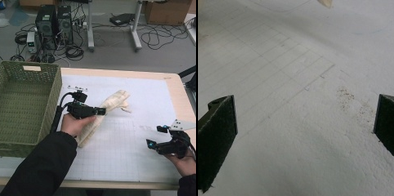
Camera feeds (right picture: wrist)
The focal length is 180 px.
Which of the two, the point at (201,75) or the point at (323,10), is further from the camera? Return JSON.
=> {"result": "point at (323,10)"}
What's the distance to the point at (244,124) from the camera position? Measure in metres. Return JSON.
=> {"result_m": 0.163}
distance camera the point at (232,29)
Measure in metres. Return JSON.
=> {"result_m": 0.267}
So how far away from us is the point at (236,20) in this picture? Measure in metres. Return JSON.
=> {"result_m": 0.284}
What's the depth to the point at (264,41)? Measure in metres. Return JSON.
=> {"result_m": 0.242}
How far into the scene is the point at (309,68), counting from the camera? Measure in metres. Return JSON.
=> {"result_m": 0.202}
